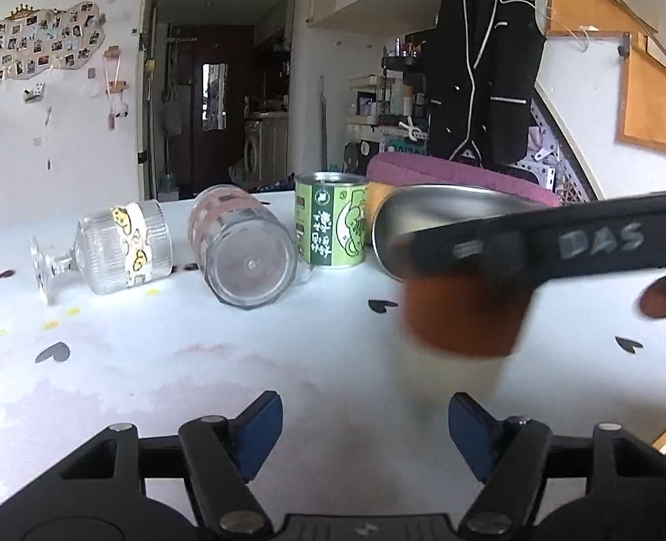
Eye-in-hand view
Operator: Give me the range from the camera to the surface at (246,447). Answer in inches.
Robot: 4.0
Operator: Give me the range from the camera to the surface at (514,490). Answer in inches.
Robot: 2.5
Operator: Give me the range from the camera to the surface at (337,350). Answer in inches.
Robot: 10.4
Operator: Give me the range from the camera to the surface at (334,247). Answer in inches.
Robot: 15.3
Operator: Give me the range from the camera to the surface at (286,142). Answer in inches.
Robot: 118.8
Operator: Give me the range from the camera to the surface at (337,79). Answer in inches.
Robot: 96.0
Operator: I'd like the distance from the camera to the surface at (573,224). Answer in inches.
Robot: 3.6
